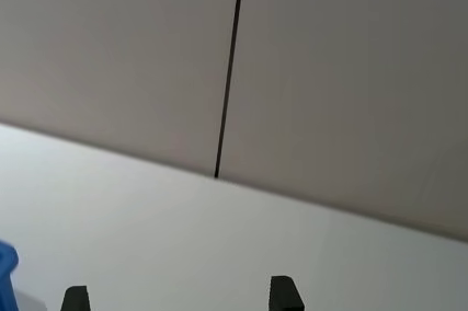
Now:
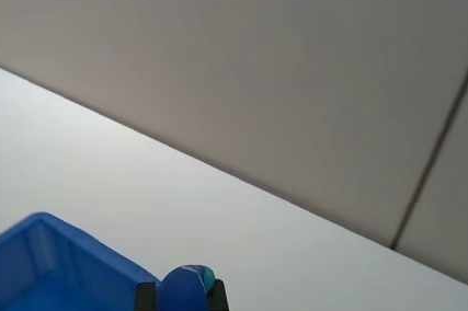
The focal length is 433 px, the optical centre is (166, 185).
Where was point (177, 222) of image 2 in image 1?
[10, 190]
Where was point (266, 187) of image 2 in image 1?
[98, 145]
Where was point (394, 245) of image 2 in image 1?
[216, 173]
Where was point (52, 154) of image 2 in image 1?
out of view
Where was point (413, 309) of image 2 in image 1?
[233, 219]
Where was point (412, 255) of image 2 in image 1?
[231, 180]
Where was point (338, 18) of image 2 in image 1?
out of view
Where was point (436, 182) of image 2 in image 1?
[235, 108]
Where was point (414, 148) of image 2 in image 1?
[212, 80]
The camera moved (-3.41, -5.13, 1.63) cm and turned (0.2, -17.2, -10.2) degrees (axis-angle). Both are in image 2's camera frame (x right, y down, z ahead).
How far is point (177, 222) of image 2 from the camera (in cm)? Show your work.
Same point in image 1: (10, 190)
Lens distortion: small
Corrected for the turn = (10, 190) rotated by (-0.2, 17.2, 10.2) degrees = (147, 176)
Parallax in y = 176 - 222 = -46 px
Pixels from centre = 176 - 185 = -9 px
Depth = (focal length * move down - pixels from centre * move ahead) / parallax = (433 * (-5.13) - (-9) * 1.63) / (-46) = (-2221.29 - (-14.67)) / (-46) = -2206.62 / (-46) = 48.0 cm
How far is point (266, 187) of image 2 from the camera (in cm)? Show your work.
Same point in image 1: (98, 145)
Lens distortion: small
Corrected for the turn = (98, 145) rotated by (-0.2, 17.2, 10.2) degrees = (236, 147)
Parallax in y = 147 - 187 = -40 px
Pixels from centre = 147 - 185 = -38 px
Depth = (focal length * move down - pixels from centre * move ahead) / parallax = (433 * (-5.13) - (-38) * 1.63) / (-40) = (-2221.29 - (-61.94)) / (-40) = -2159.35 / (-40) = 54.0 cm
